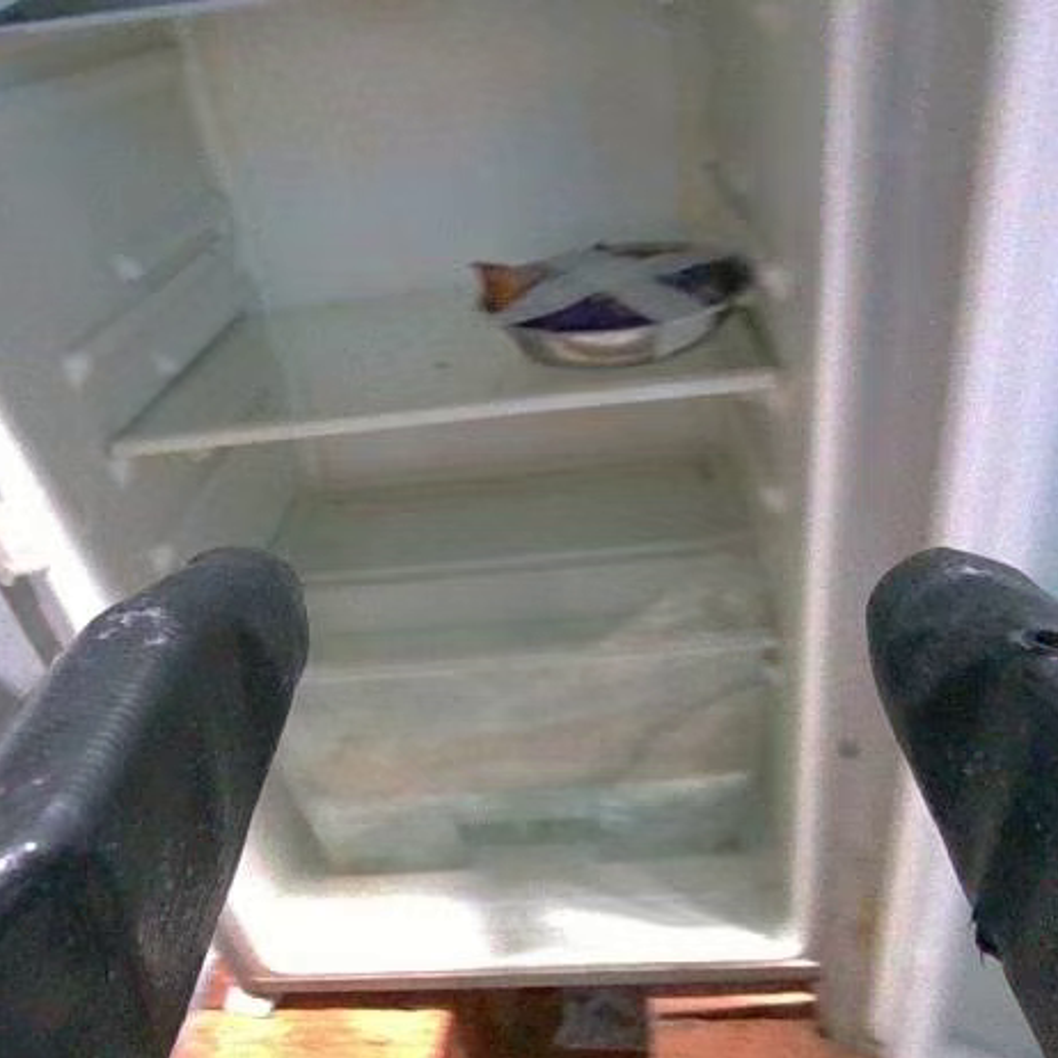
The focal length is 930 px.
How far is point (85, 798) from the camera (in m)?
0.059
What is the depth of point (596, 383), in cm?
49.9
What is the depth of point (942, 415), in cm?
34.7
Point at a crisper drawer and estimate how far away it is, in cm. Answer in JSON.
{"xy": [610, 754], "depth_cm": 66.0}
